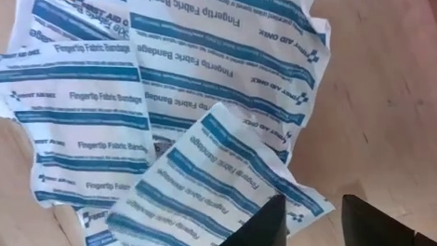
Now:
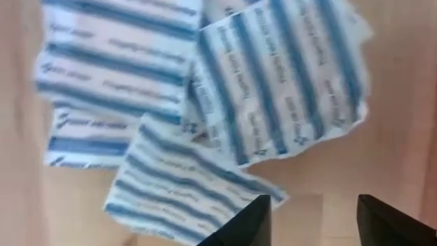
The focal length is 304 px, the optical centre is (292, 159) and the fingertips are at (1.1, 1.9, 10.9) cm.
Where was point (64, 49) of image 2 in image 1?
[49, 160]
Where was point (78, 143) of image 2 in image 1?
[106, 234]
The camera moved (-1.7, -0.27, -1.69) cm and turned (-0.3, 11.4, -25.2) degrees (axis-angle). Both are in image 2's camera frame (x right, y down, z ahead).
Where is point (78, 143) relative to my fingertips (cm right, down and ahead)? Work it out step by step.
Same point in image 1: (106, 234)
Lens distortion: small
With the camera's turn undone = (106, 234) rotated by (0.3, -11.4, 25.2) degrees = (-6, 129)
Parallax in x = -6 - 78 = -84 px
Pixels from centre = -6 - 292 = -298 px
Depth = (focal length × move right - pixels from centre × move ahead) / parallax = (304 × (-1.7) - (-298) × (-1.69)) / (-84) = (-516.8 - 503.62) / (-84) = -1020.42 / (-84) = 12.1 cm
Right of the camera = (x - centre x) × depth / focal length = (78 - 292) × 12.1 / 304 = -8.5 cm
Down from the camera = (y - centre y) × depth / focal length = (143 - 159) × 12.1 / 304 = -0.6 cm
From the fingertips = (right, down, depth) - fingertips = (-8.5, -0.6, 12.1) - (1.1, 1.9, 10.9) = (-9.6, -2.5, 1.2) cm
Between the fingers? no
